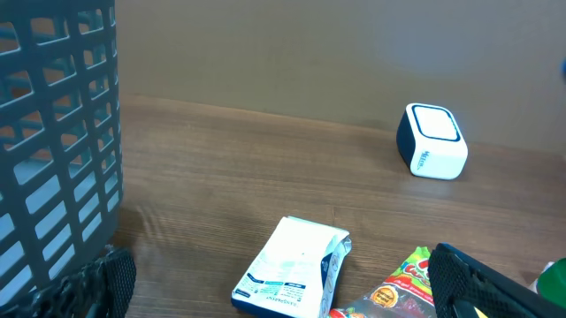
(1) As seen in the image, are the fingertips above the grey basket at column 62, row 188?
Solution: No.
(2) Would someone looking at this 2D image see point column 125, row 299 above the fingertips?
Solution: No.
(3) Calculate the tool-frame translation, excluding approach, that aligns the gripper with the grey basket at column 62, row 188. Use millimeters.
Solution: It's 150mm to the left and 30mm down.
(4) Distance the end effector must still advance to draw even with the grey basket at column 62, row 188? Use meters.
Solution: 0.093m.
